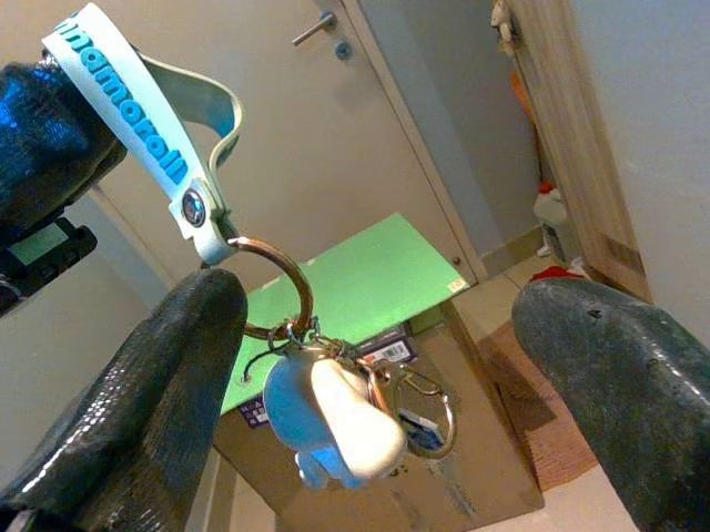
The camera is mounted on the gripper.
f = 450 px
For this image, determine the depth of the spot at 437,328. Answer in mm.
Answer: 704
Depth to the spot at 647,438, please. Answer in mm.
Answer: 67
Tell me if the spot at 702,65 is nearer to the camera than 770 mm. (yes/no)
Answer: yes
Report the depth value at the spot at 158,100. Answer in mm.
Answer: 111
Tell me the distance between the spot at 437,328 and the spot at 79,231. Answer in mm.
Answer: 603
